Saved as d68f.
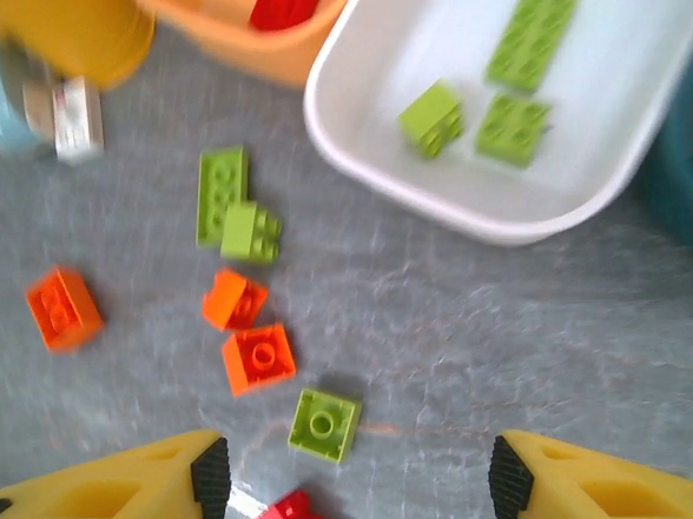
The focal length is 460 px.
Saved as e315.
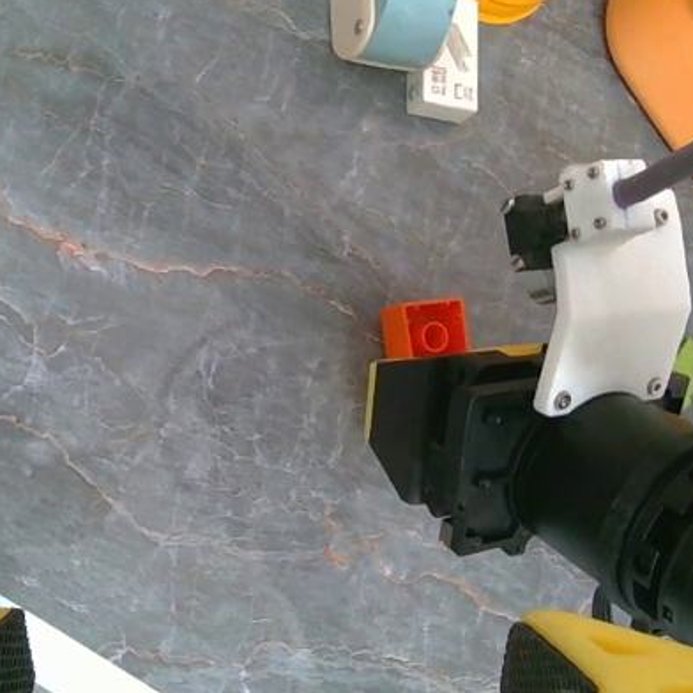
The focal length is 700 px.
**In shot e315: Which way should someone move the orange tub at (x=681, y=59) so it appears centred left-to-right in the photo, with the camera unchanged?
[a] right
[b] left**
b

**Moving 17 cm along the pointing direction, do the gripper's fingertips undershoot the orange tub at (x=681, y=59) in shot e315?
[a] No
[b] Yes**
b

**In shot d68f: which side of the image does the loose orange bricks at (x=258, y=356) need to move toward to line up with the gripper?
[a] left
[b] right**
b

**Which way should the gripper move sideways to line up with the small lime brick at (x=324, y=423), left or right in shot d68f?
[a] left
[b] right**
a

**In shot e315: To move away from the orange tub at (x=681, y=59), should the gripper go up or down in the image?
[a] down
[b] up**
a

